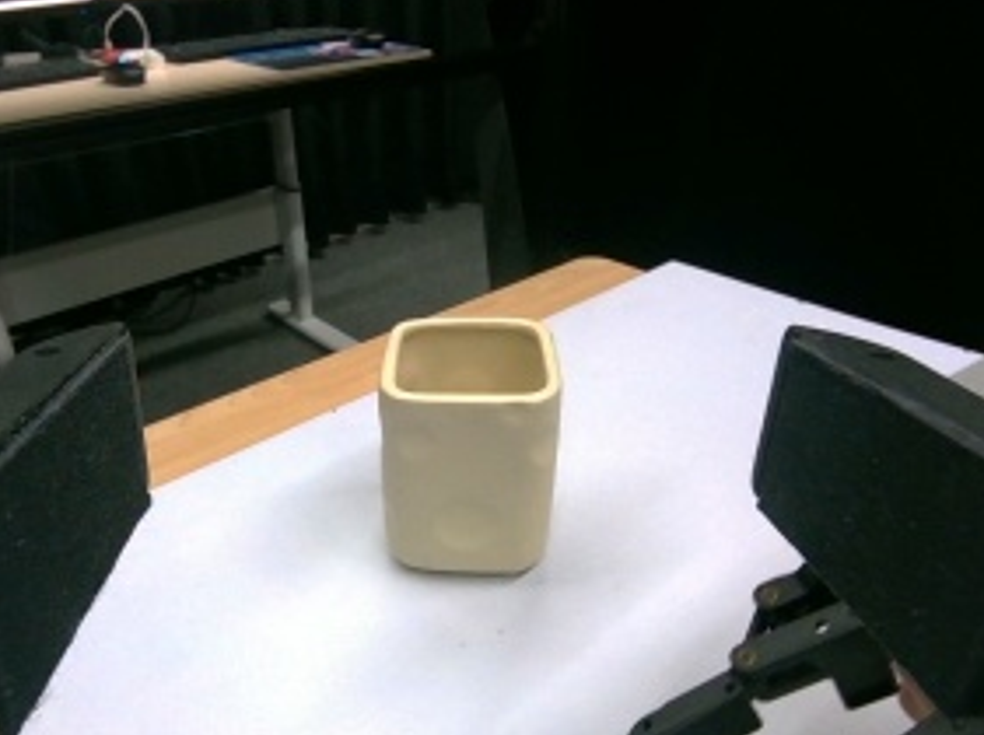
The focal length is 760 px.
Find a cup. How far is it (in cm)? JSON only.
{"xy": [446, 484], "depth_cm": 35.1}
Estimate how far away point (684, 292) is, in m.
0.68
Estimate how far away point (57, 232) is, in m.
1.99
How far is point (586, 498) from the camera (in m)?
0.44
